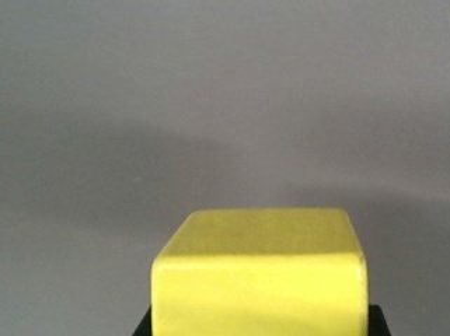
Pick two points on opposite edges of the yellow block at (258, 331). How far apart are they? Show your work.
Real size ≈ 4.9 cm
Endpoints: (152, 334), (365, 329)
Size in pixels = √((365 - 152)² + (334 - 329)²) = 213 px
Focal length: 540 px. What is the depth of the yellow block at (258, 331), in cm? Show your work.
Depth = focal length × real size / size in pixels = 540 × 4.9 / 213 = 12.4 cm
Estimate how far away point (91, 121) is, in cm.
25.7
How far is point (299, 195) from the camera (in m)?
0.259
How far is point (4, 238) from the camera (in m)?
0.277
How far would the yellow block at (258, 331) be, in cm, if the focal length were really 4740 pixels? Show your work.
Depth = focal length × real size / size in pixels = 4740 × 4.9 / 213 = 109.0 cm
